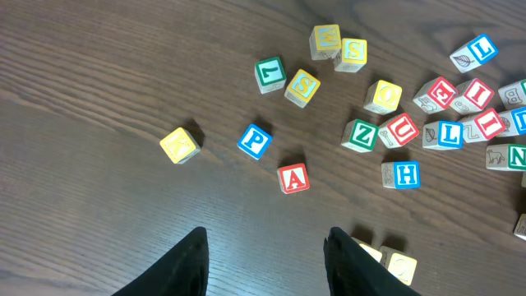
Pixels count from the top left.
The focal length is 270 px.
Q1. Is the width of the yellow cube at 179,146 larger than 18 mm?
A1. yes

Q2. Horizontal position check: is the yellow-topped cube at 351,57 right or left of the yellow cube at 179,146 in the image?
A2. right

Q3. At a 90 mm opening, is the yellow-topped cube at 351,57 narrow enough for the gripper fingers?
A3. yes

Q4. The yellow-topped cube at 351,57 remains still. In the picture, must the yellow cube at 179,146 travel down or up to get to it?
A4. up

